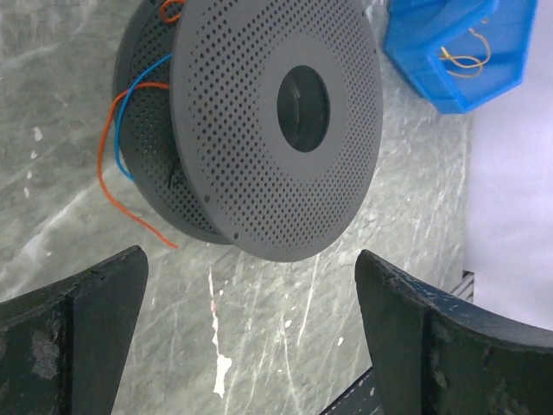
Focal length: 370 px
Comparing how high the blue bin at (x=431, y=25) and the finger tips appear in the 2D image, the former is higher.
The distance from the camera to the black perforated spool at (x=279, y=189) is 23 centimeters.
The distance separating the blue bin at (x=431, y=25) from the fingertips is 35 centimeters.
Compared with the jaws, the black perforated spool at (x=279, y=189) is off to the right.
